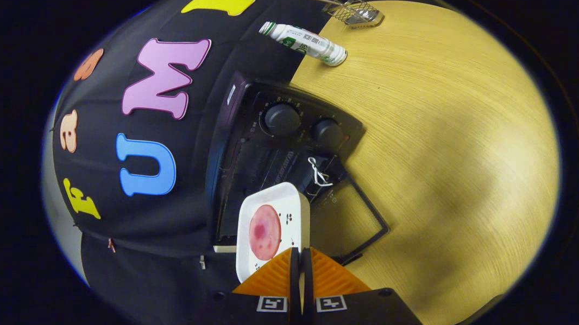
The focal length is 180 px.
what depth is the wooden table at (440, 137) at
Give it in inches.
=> 6 inches
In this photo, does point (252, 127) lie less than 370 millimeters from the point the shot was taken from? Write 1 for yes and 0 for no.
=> 1
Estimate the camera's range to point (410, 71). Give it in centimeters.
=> 19 centimeters
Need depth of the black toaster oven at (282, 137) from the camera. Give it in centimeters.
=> 21 centimeters
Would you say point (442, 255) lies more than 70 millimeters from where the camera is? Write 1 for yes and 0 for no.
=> 1
